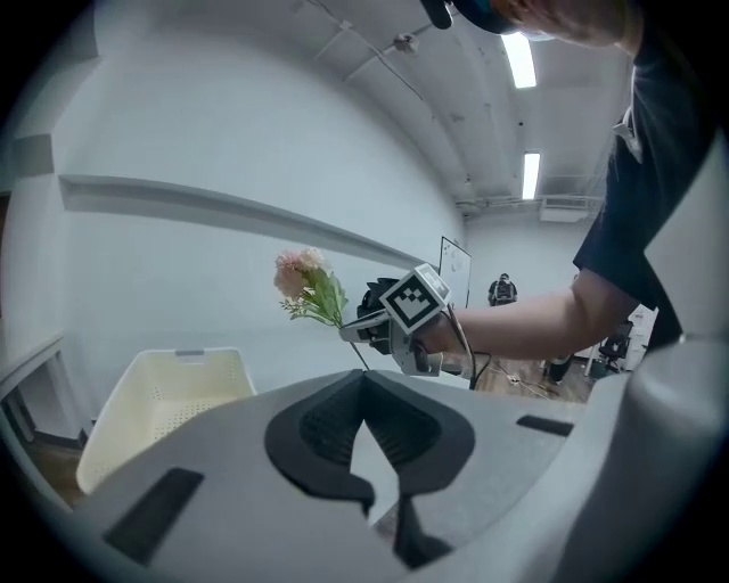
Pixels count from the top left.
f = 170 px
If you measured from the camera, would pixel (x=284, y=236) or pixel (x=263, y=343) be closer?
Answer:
pixel (x=263, y=343)
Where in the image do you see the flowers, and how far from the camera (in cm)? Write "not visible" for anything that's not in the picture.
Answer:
(x=305, y=279), 27.4cm
